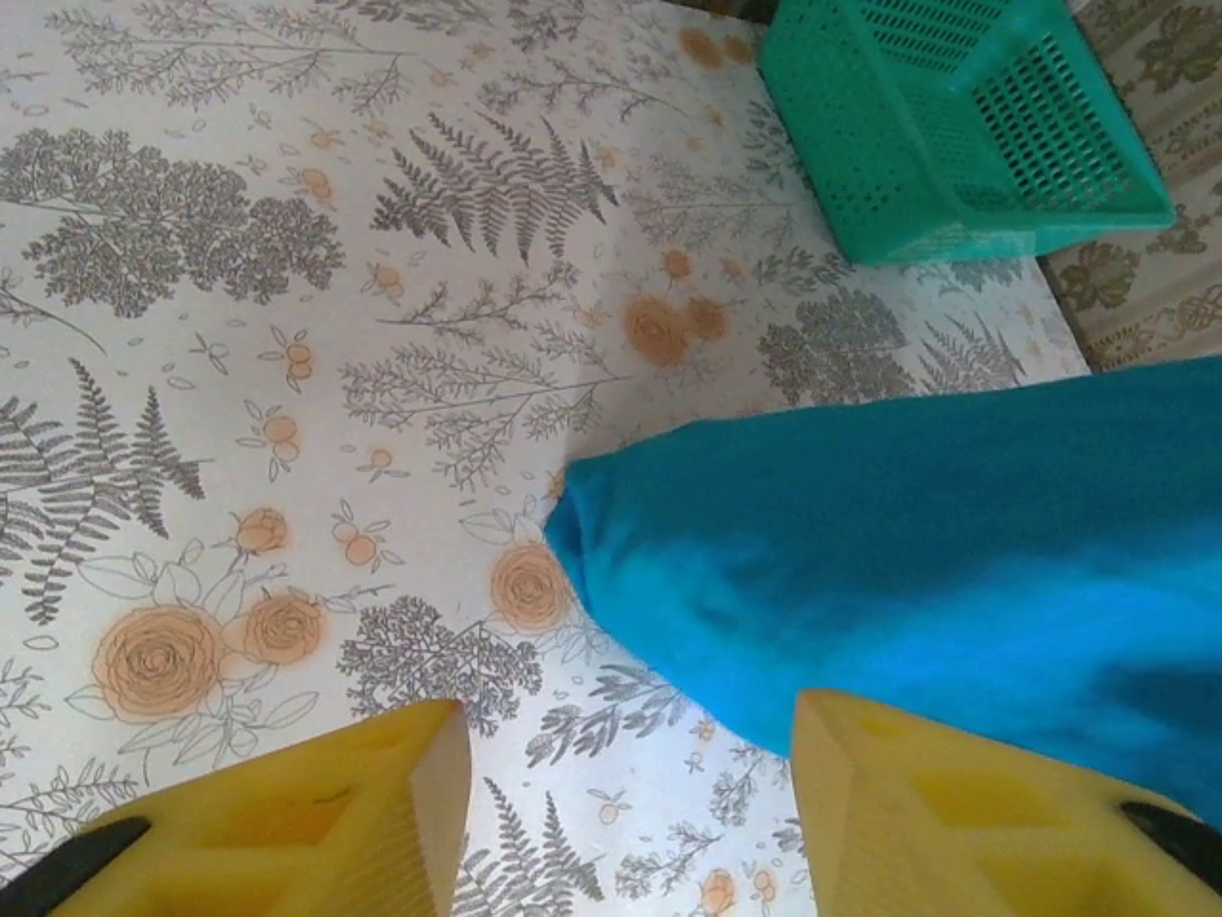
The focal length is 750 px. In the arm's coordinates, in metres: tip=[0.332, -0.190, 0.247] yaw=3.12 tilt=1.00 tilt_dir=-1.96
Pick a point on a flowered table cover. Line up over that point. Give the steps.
Flowered table cover: pixel (354, 262)
Going straight down, the gripper lands at: (330, 788)
Offset right in the picture ≈ -0.026 m, after correcting for the viewing angle (in raw pixels, the point is right of the landing spot)
Offset up in the picture ≈ 0.230 m
Picture right, in the arm's axes = (cos(yaw), sin(yaw)) = (cos(3.12), sin(3.12)) = (-1.000, 0.022)
Picture up, in the arm's axes = (-sin(yaw), cos(yaw)) = (-0.022, -1.000)
Move = offset right × picture right + offset up × picture up = -0.026 × (-1.000, 0.022) + 0.230 × (-0.022, -1.000) = (0.021, -0.231) m
New position = tip + move = (0.332, -0.190) + (0.021, -0.231) = (0.353, -0.421) m
Length of the move = √(0.021² + (-0.231)²) = 0.232 m
Lined up already (within 0.02 m)? 0.232 ≥ 0.02, so no
